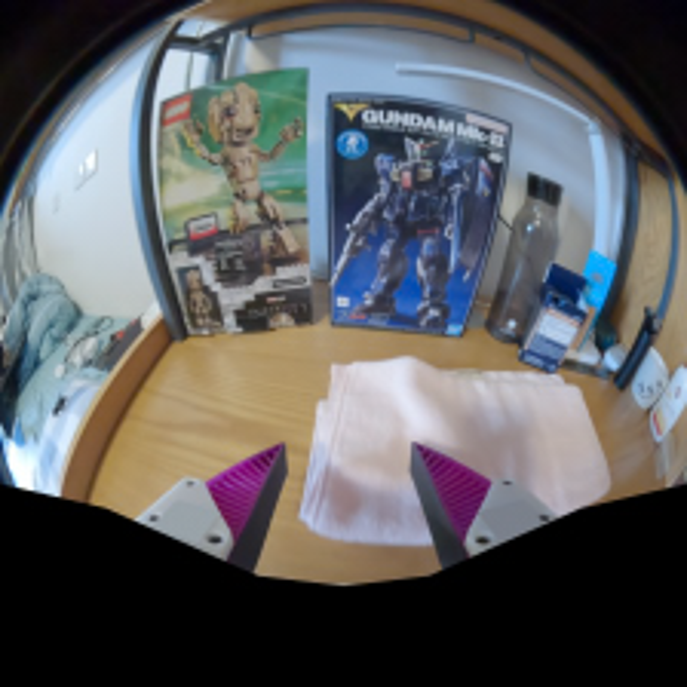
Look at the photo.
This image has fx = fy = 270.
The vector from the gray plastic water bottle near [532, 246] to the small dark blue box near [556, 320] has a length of 4.0 inches.
